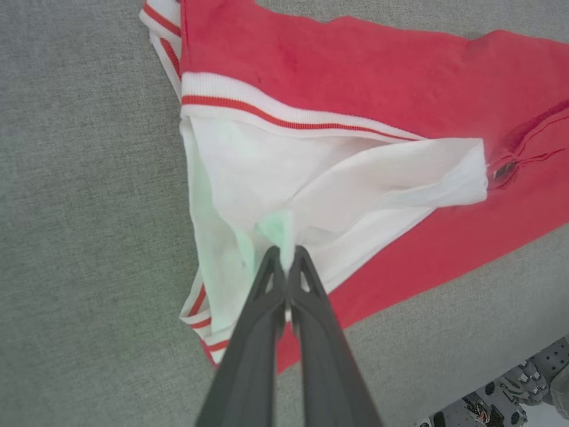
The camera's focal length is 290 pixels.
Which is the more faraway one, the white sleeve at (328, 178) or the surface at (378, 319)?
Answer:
surface at (378, 319)
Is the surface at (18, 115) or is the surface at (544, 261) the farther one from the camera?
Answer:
surface at (544, 261)
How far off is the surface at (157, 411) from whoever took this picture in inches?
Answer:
6.2
